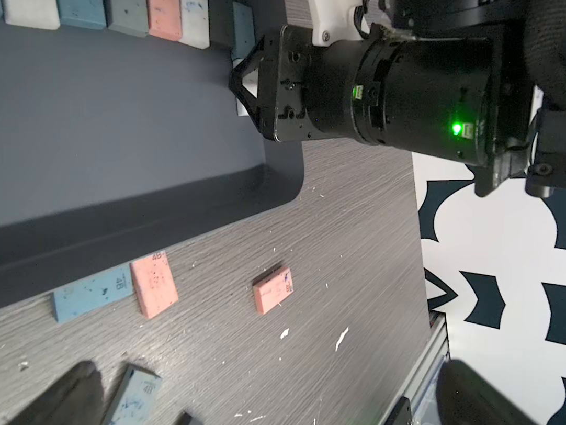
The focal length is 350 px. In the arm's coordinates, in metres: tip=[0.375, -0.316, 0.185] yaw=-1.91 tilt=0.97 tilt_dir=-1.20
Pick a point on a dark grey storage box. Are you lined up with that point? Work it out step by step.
Dark grey storage box: pixel (24, 274)
Going straight down, the gripper lands at: (63, 300)
Offset right in the picture ~ -0.022 m
Offset up in the picture ~ 0.017 m
Picture right, in the arm's axes = (cos(yaw), sin(yaw)) = (cos(-1.91), sin(-1.91)) = (-0.333, -0.943)
Picture up, in the arm's axes = (-sin(yaw), cos(yaw)) = (0.943, -0.333)
Move = offset right * picture right + offset up * picture up = -0.022 * (-0.333, -0.943) + 0.017 * (0.943, -0.333) = (0.023, 0.015) m
New position = tip + move = (0.375, -0.316) + (0.023, 0.015) = (0.398, -0.301) m
Distance to move = sqrt(0.023**2 + 0.015**2) = 0.027 m
Lined up (within 0.02 m)? 0.027 >= 0.02, so no
